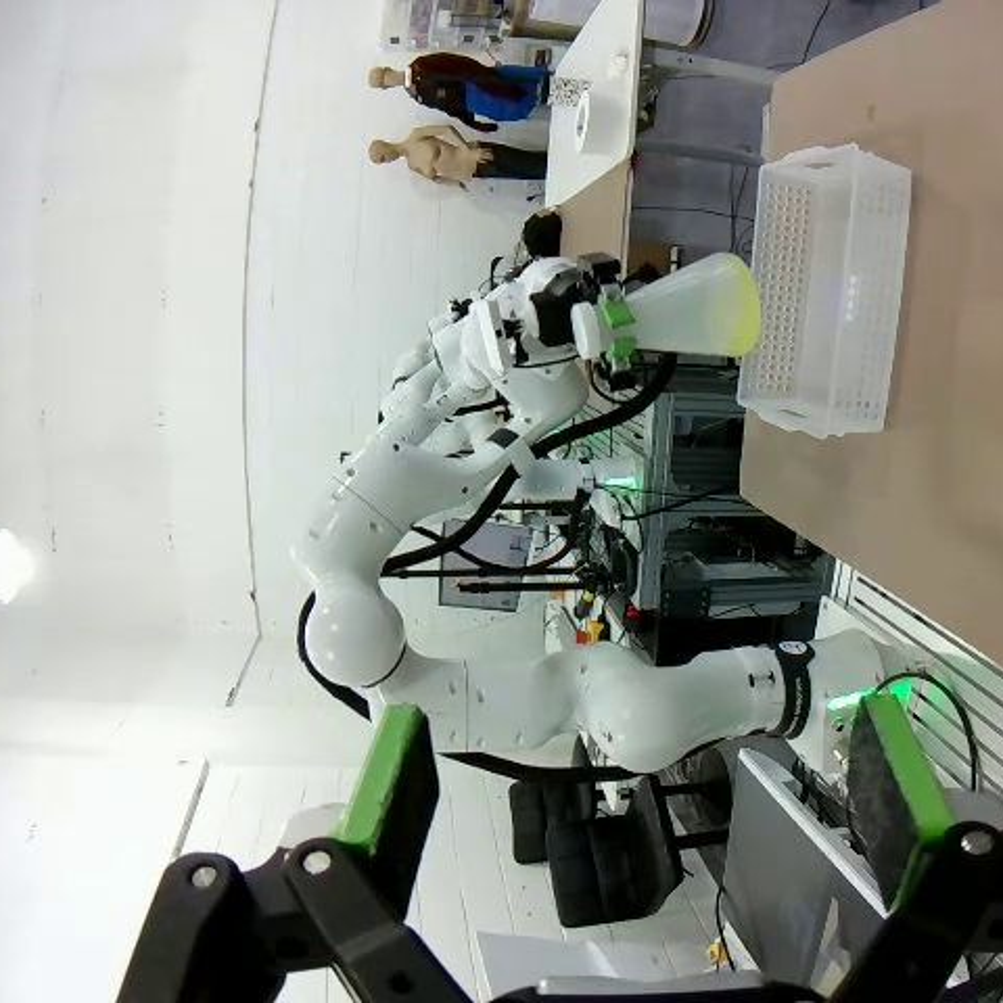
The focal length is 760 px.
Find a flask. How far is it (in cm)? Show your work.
Location: (688, 312)
Edges: (627, 306), (759, 306)
Apparent size = 759 - 627 = 132 px
Real size: about 12.5 cm
Depth = focal length * real size / apparent size = 760 * 12.5 / 132 = 72.0 cm
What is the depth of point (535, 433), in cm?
87.4
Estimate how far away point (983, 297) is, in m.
0.575
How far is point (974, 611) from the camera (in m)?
0.596
